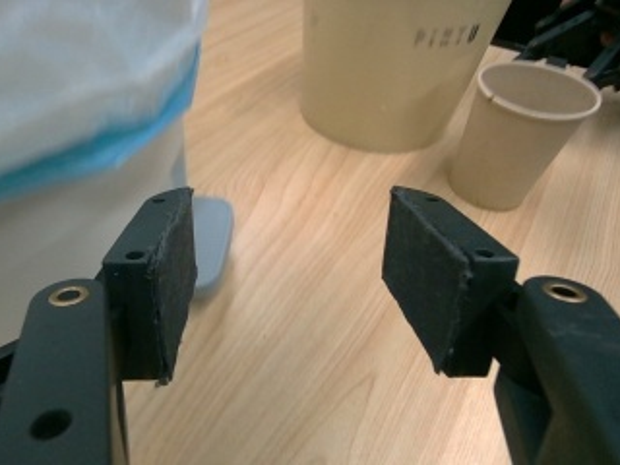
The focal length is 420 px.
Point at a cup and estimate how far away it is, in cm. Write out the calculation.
Location: (510, 159)
Opposite edges: (504, 211), (546, 65)
Apparent span = sqrt((546 - 504)^2 + (211 - 65)^2) = 152 px
Real span ≈ 10.1 cm
Distance = focal length * real span / apparent span = 420 * 10.1 / 152 = 27.9 cm
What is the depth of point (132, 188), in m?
0.164
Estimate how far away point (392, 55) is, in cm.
29.1
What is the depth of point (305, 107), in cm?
37.4
